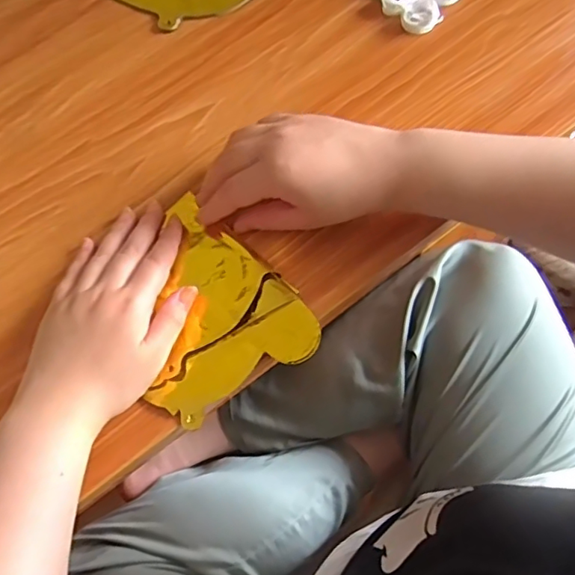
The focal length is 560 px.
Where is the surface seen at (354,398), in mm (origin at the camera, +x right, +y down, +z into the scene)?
(68, 114, 563)

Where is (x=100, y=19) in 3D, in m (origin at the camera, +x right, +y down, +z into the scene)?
(-0.163, -0.234, 0.502)

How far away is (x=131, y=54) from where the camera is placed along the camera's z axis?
490 millimetres

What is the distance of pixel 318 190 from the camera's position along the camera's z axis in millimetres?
371

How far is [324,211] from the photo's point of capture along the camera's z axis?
381 millimetres

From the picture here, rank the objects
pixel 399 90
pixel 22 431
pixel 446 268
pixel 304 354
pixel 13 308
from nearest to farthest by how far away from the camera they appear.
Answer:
pixel 22 431 < pixel 304 354 < pixel 13 308 < pixel 399 90 < pixel 446 268

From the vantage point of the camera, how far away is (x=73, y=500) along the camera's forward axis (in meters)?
0.34

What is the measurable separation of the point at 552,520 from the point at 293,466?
32.7 centimetres

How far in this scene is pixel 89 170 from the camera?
1.490ft

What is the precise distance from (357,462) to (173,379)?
29.6cm

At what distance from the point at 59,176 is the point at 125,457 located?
0.755ft

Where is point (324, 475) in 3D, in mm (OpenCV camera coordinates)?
(39, 203, 588)

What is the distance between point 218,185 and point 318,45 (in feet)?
0.58

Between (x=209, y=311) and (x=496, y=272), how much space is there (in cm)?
30.3

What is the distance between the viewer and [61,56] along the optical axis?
49.1cm

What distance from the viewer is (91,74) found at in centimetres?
48.3

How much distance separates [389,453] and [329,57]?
15.84 inches

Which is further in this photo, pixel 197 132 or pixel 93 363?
pixel 197 132

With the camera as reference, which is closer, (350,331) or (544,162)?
(544,162)

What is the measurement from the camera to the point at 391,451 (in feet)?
1.96

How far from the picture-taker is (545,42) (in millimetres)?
478

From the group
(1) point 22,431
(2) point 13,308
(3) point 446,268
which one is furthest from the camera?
(3) point 446,268
